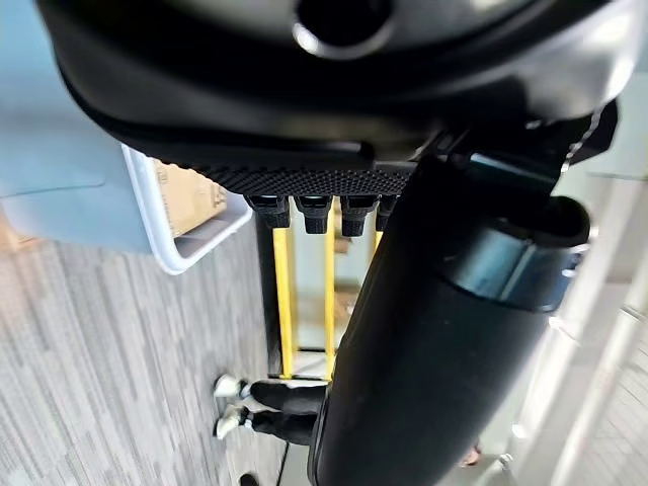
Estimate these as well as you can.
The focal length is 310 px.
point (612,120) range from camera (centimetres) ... 6.1
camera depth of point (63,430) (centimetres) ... 81.1
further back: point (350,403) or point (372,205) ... point (372,205)
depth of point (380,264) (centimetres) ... 7.9
